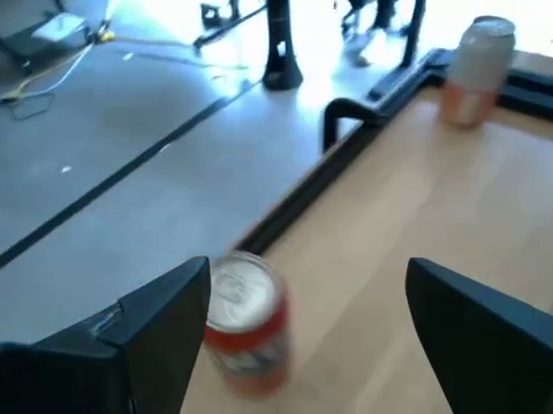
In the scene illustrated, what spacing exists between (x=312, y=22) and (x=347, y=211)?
2325mm

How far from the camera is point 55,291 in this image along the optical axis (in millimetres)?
1255

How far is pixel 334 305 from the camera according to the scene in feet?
1.118

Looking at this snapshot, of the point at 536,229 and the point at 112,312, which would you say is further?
the point at 536,229

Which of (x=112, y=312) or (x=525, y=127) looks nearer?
(x=112, y=312)

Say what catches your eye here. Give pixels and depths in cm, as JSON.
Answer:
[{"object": "red can", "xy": [243, 313], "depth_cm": 20.7}]

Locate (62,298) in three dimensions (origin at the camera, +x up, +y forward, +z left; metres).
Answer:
(-0.313, 1.235, 0.729)

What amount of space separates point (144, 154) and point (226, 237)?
0.656 meters

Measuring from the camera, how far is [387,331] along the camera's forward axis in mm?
322

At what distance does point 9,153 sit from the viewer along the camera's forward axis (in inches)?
70.80

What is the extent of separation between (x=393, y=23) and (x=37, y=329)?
2.311m

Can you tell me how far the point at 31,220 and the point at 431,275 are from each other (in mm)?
1752

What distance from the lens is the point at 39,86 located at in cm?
219.5

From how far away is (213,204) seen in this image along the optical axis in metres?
1.470

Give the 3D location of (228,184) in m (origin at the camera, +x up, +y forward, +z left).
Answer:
(0.092, 1.538, 0.198)

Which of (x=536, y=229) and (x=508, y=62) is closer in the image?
(x=536, y=229)

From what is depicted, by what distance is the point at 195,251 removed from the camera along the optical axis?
1.326 metres

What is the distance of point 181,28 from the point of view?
2562mm
